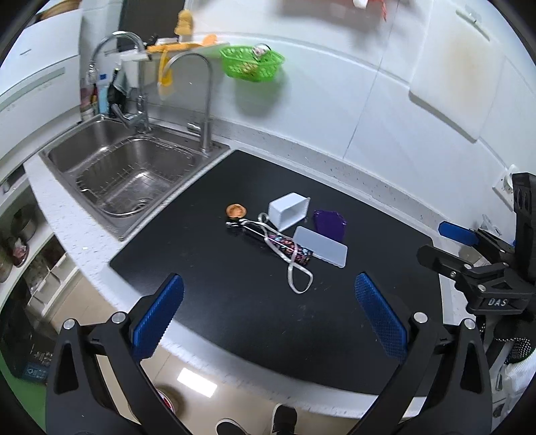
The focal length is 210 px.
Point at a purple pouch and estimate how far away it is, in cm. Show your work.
Location: (328, 225)
Endpoints: (312, 216), (345, 230)
Apparent span = √((345 − 312)² + (230 − 216)²) = 36 px
Physical span ≈ 7.6 cm
Distance = focal length × physical span / apparent span = 210 × 7.6 / 36 = 44.3 cm
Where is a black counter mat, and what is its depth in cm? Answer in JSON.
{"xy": [208, 277], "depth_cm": 29.1}
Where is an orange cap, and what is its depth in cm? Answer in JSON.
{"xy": [236, 210], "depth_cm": 38.3}
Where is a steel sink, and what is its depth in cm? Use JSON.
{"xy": [117, 167], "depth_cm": 53.0}
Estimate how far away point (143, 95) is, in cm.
48.4
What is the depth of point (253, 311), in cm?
27.0
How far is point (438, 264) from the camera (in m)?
0.119
